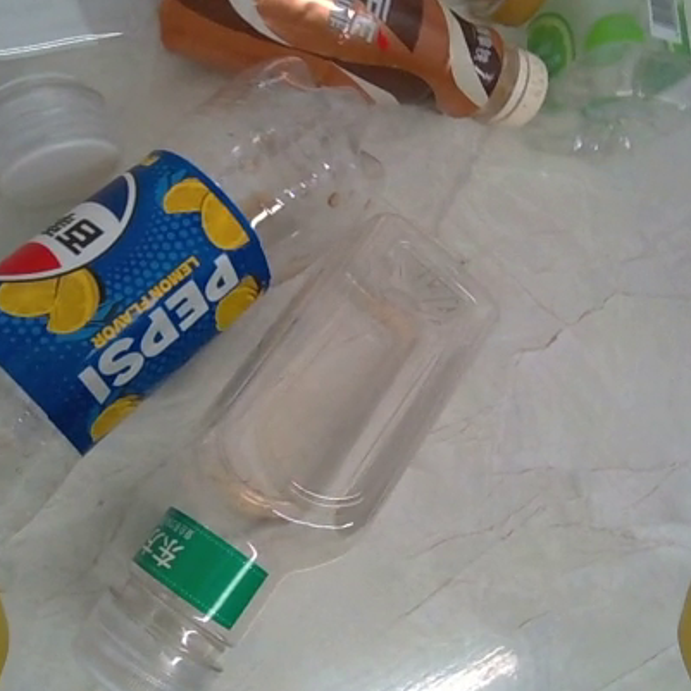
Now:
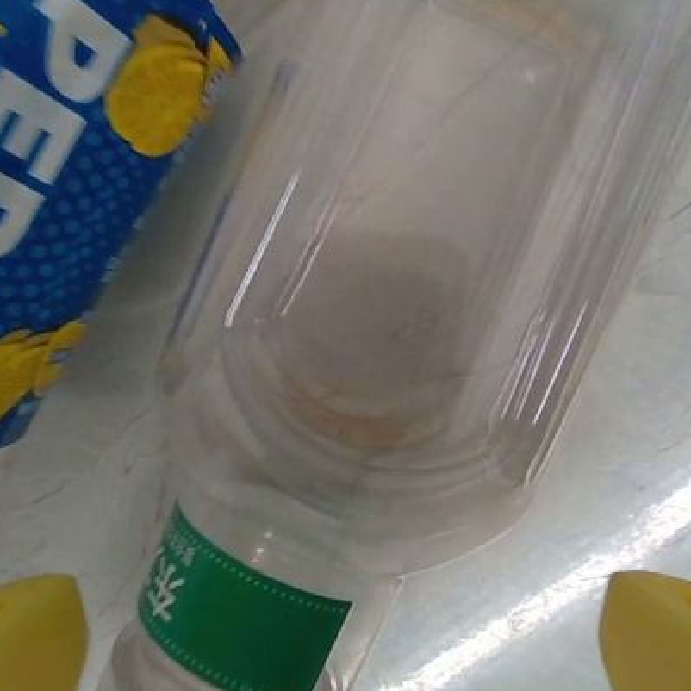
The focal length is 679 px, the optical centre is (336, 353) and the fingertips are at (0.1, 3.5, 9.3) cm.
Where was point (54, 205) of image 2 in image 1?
[179, 341]
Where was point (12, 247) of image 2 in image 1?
[157, 354]
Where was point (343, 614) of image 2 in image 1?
[263, 581]
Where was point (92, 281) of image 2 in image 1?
[162, 382]
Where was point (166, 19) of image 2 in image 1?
[253, 278]
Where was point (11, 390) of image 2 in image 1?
[112, 425]
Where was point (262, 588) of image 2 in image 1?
[235, 558]
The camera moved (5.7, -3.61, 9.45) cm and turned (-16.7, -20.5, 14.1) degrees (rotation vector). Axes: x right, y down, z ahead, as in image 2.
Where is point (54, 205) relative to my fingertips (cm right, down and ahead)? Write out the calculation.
Match in image 1: (179, 341)
Lens distortion: small
Corrected for the turn = (179, 341) rotated by (16.7, 20.5, -14.1) degrees = (400, 148)
Shift in x = 400 - 54 = 346 px
Pixels from centre = 400 - 336 = 64 px
Depth = (focal length * move right - pixels from centre * move ahead) / shift = (679 * 5.7 - 64 * 9.45) / 346 = (3870.3 - 604.8) / 346 = 3265.5 / 346 = 9.4 cm
Right of the camera = (x - centre x) * depth / focal length = (54 - 336) * 9.4 / 679 = -3.9 cm
Down from the camera = (y - centre y) * depth / focal length = (205 - 353) * 9.4 / 679 = -2.0 cm
Offset = (right, down, depth) - fingertips = (-3.9, -2.0, 9.4) - (0.1, 3.5, 9.3) = (-4.0, -5.5, 0.1) cm
Is that point where the fingertips would close? no
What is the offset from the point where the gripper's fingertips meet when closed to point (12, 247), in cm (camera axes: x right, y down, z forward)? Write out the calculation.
Match in image 1: (157, 354)
Lens distortion: small
Corrected for the turn = (157, 354) rotated by (16.7, 20.5, -14.1) degrees = (382, 168)
Shift in x = 382 - 12 = 370 px
Pixels from centre = 382 - 336 = 46 px
Depth = (focal length * move right - pixels from centre * move ahead) / shift = (679 * 5.7 - 46 * 9.45) / 370 = (3870.3 - 434.7) / 370 = 3435.6 / 370 = 9.3 cm
Right of the camera = (x - centre x) * depth / focal length = (12 - 336) * 9.3 / 679 = -4.4 cm
Down from the camera = (y - centre y) * depth / focal length = (247 - 353) * 9.3 / 679 = -1.5 cm
Offset = (right, down, depth) - fingertips = (-4.4, -1.5, 9.3) - (0.1, 3.5, 9.3) = (-4.5, -5.0, 0.0) cm
Is that point where the fingertips would close? no
